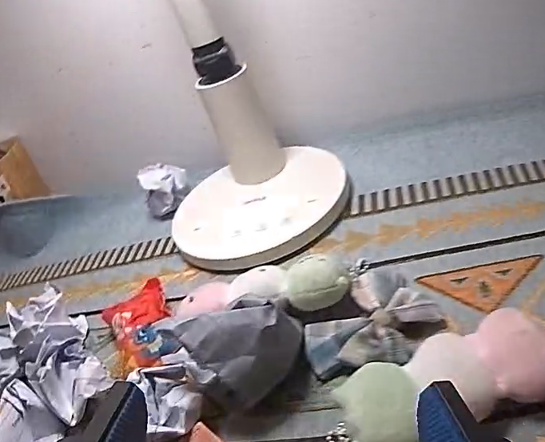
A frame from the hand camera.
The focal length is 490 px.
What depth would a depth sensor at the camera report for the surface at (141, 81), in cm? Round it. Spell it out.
Forty-six centimetres
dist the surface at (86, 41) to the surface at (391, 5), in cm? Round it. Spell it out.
Twenty-nine centimetres
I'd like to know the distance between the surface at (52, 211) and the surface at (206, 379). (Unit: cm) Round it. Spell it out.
Thirty-four centimetres
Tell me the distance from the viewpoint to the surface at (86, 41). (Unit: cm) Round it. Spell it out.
Forty-four centimetres
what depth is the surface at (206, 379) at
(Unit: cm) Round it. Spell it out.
Twenty-six centimetres
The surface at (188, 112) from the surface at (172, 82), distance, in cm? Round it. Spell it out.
Four centimetres
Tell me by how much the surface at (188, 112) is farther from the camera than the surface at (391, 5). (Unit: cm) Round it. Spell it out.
Nine centimetres
